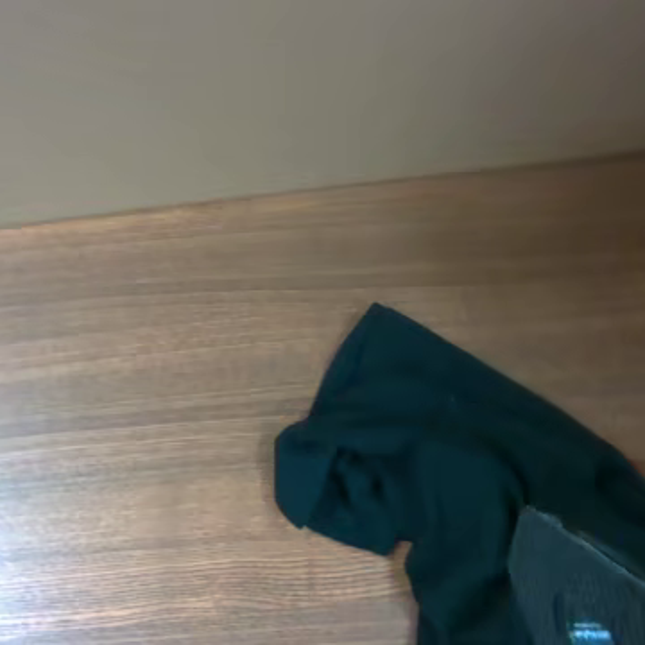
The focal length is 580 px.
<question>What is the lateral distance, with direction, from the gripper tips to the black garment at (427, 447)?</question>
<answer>Best guess: 12.8 cm to the right.</answer>
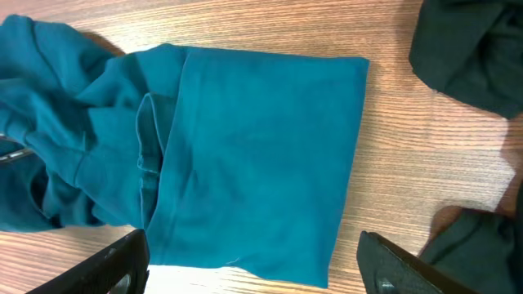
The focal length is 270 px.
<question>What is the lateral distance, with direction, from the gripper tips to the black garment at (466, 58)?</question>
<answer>Best guess: 15.3 cm to the right.</answer>
